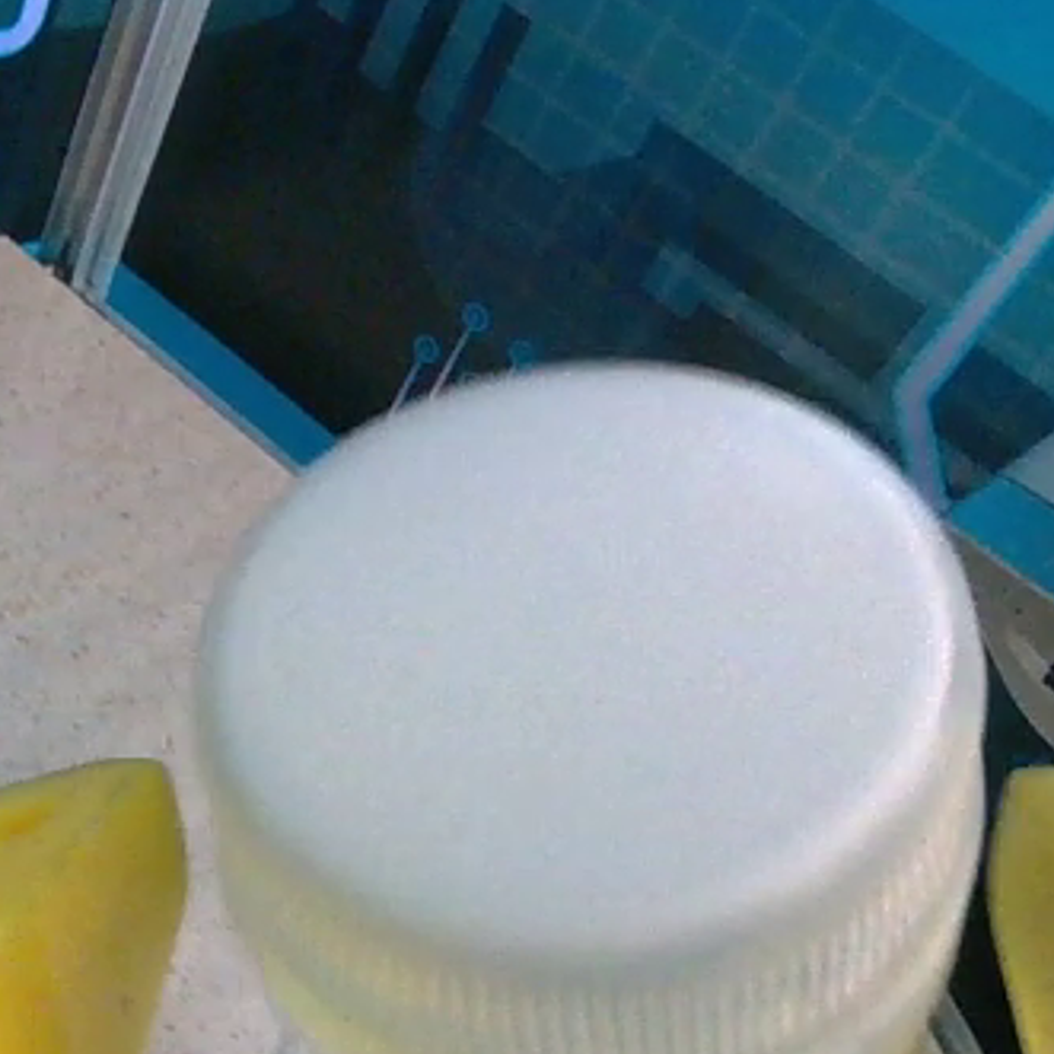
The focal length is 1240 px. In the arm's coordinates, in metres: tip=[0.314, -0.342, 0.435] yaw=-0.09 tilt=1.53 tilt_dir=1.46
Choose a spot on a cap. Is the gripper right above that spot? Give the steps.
Cap: at (587, 600)
Going straight down, the gripper lands at: (586, 829)
Error right in the picture ≈ -0.016 m
Error up in the picture ≈ -0.014 m, ignoring height (the point only appears above the landing spot because of the viewpoint)
Picture right, in the arm's axes = (cos(yaw), sin(yaw)) = (cos(-0.09), sin(-0.09)) = (0.996, -0.090)
Picture up, in the arm's axes = (-sin(yaw), cos(yaw)) = (0.090, 0.996)
Move = error right × picture right + error up × picture up = -0.016 × (0.996, -0.090) + (-0.014) × (0.090, 0.996) = (-0.017, -0.013) m
New position = tip + move = (0.314, -0.342) + (-0.017, -0.013) = (0.297, -0.355) m
Distance to move = √((-0.017)² + (-0.013)²) = 0.021 m
Lined up (within 0.02 m)? 0.021 ≥ 0.02, so no
